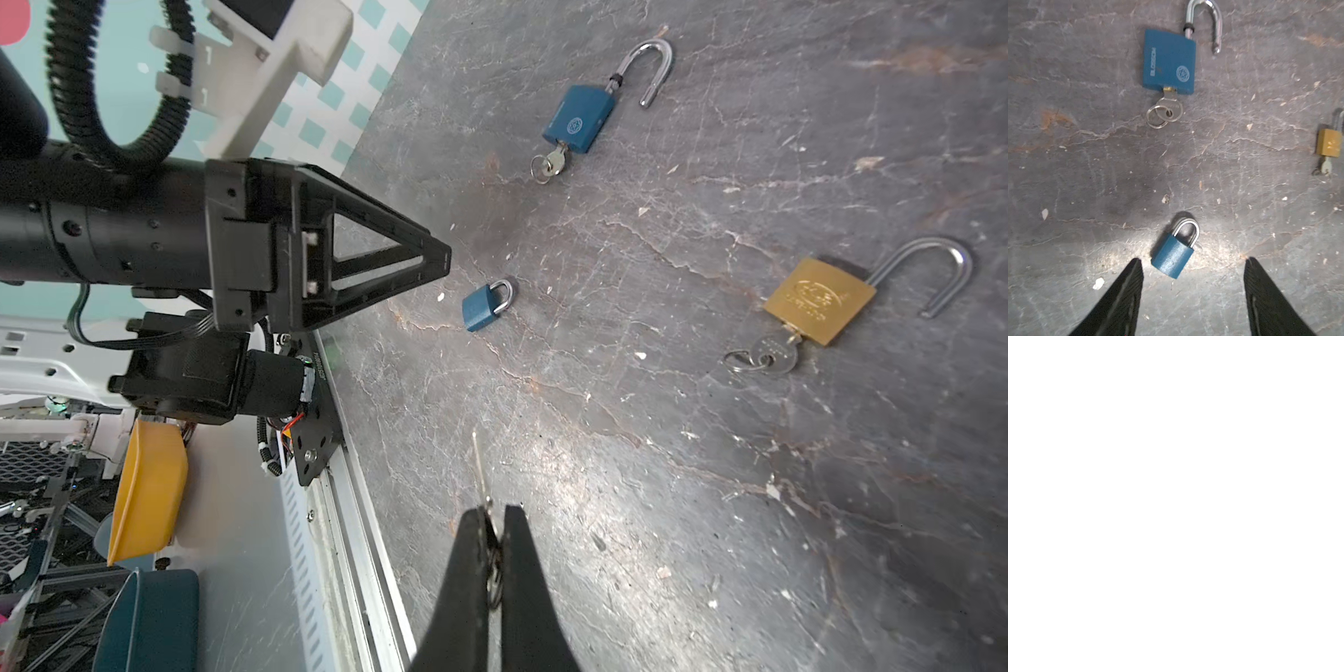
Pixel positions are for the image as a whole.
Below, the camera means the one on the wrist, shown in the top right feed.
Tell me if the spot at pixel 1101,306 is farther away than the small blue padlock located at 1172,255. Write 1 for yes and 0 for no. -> 0
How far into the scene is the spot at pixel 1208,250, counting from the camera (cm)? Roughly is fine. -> 16 cm
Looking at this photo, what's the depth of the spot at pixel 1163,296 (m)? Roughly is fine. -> 0.16 m
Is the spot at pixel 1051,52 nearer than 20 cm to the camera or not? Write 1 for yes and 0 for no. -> 1
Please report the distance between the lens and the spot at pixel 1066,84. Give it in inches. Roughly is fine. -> 5 in
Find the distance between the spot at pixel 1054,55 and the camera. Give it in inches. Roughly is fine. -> 5 in
